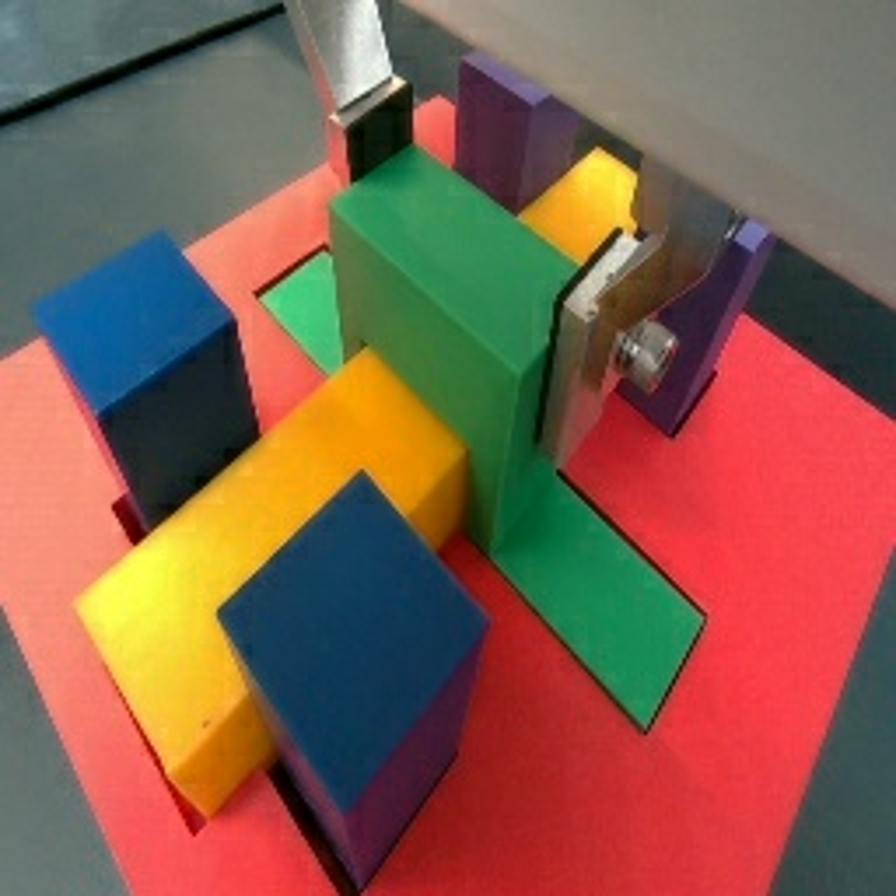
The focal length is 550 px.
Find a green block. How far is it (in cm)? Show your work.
Location: (610, 607)
Edge pixels: (560, 638), (639, 554)
Size in the image = √((639 − 560)² + (638 − 554)²) = 115 px
Real size ≈ 3.1 cm
Distance from the camera = focal length × real size / size in the image = 550 × 3.1 / 115 = 14.8 cm
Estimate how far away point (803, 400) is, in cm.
18.7
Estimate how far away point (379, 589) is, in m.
0.09
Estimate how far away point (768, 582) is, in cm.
15.3
